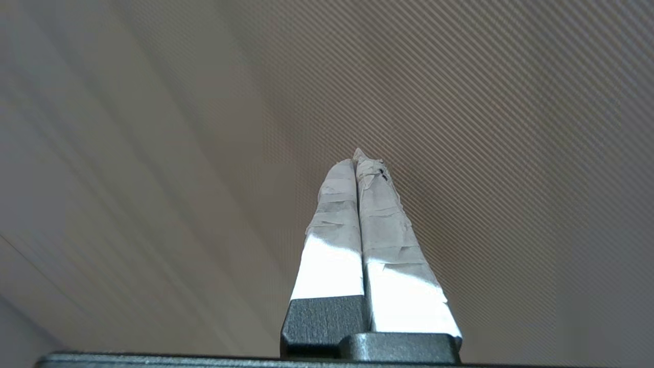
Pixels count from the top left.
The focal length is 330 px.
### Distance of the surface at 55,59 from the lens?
About 23.0cm.

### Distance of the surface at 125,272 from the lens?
About 39.9cm.

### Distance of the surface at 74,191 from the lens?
About 32.6cm.

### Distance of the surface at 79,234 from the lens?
About 38.2cm.

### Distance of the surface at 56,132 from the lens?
About 27.6cm.

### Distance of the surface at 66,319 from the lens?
About 65.1cm.

